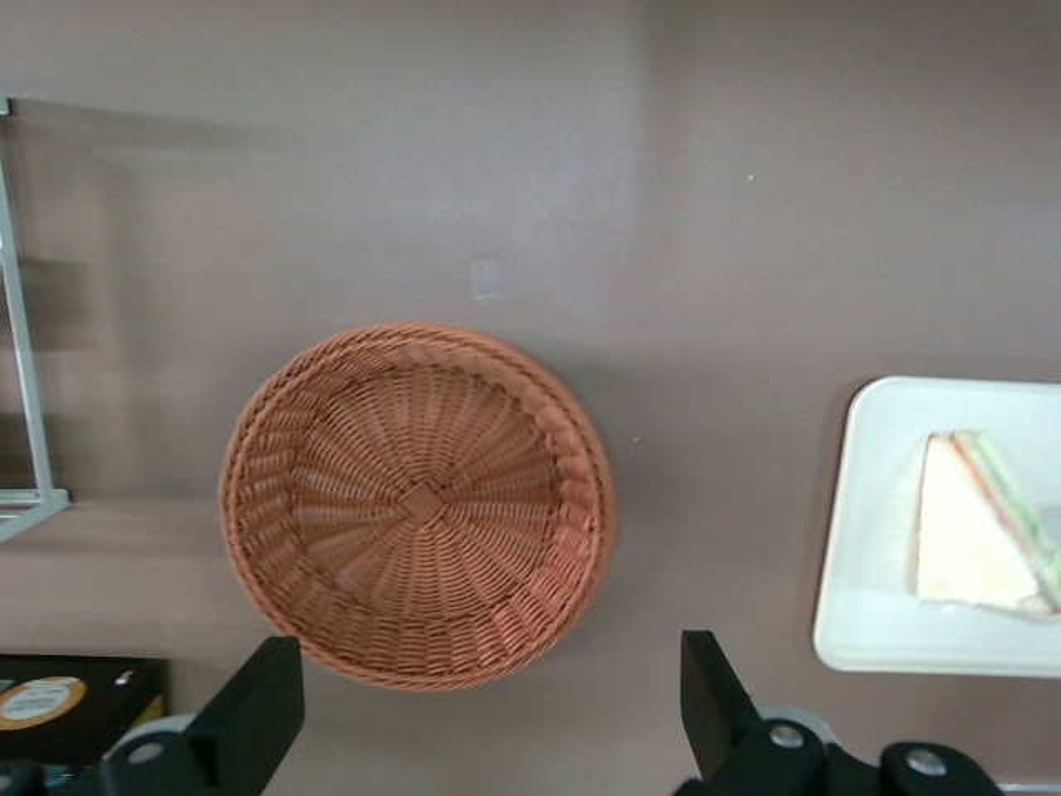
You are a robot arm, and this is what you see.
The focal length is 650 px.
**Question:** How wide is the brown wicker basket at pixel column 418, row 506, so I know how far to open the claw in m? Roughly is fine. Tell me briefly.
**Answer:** Just about 0.29m.

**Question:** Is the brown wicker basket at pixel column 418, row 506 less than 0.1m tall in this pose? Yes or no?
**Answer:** Yes.

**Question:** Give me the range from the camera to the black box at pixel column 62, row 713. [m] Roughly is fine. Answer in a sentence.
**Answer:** I'd say 0.49m.

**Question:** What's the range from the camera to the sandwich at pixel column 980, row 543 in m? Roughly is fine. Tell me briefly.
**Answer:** 0.50m, roughly.

